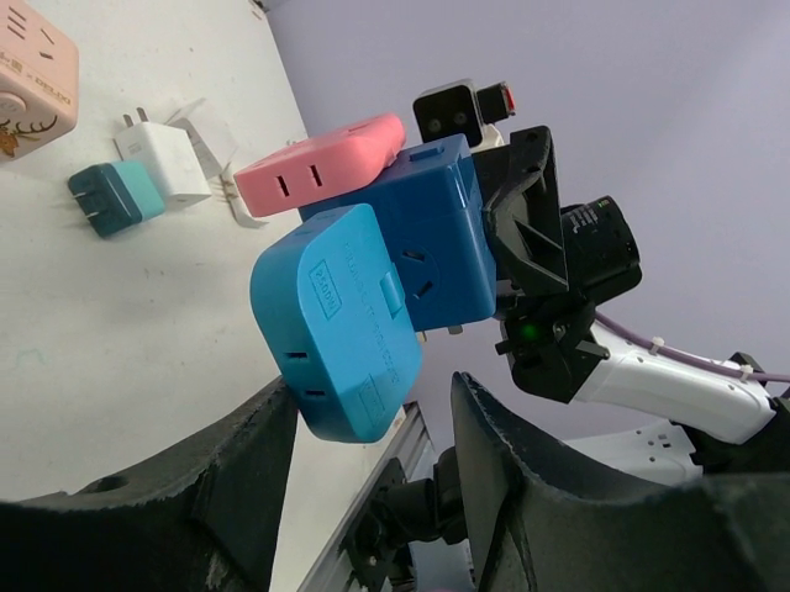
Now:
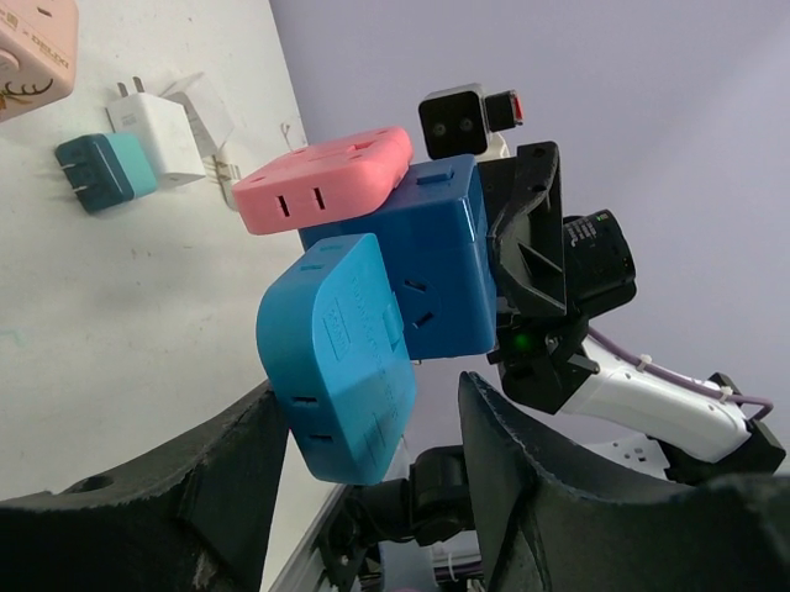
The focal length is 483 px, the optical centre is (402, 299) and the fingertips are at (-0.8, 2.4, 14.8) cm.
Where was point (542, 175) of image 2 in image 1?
[535, 157]
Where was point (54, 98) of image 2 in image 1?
[60, 133]
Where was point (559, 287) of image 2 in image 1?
[560, 265]
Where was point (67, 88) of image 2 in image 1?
[70, 123]
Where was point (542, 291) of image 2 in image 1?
[541, 266]
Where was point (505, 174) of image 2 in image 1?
[500, 161]
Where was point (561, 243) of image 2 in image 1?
[558, 222]
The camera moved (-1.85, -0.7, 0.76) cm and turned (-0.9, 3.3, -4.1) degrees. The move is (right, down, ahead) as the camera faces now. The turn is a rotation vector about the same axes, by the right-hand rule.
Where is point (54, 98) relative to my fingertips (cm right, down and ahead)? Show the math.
Match in image 1: (60, 133)
Lens distortion: small
Without the rotation = (60, 133) rotated by (0.9, -3.3, 4.1) degrees = (28, 91)
Disparity in x = 28 − 54 = -26 px
Pixels from centre = 28 − 402 = -374 px
Depth = (focal length × move right − pixels from centre × move ahead) / disparity = (483 × (-1.85) − (-374) × 0.76) / (-26) = (-893.55 − (-284.24)) / (-26) = -609.31 / (-26) = 23.4 cm
Right of the camera ≈ -17.1 cm
Down from the camera ≈ -10.0 cm
From the fingertips = (right, down, depth) − fingertips = (-17.1, -10.0, 23.4) − (-0.8, 2.4, 14.8) = (-16.3, -12.4, 8.6) cm
Between the fingers? no
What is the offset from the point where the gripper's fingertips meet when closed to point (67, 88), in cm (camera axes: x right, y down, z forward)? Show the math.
Match in image 1: (70, 123)
Lens distortion: small
Without the rotation = (70, 123) rotated by (0.9, -3.3, 4.1) degrees = (40, 81)
Disparity in x = 40 − 67 = -27 px
Pixels from centre = 40 − 402 = -362 px
Depth = (focal length × move right − pixels from centre × move ahead) / disparity = (483 × (-1.85) − (-362) × 0.76) / (-27) = (-893.55 − (-275.12)) / (-27) = -618.43 / (-27) = 22.9 cm
Right of the camera ≈ -16.2 cm
Down from the camera ≈ -10.2 cm
From the fingertips = (right, down, depth) − fingertips = (-16.2, -10.2, 22.9) − (-0.8, 2.4, 14.8) = (-15.4, -12.6, 8.1) cm
Between the fingers? no
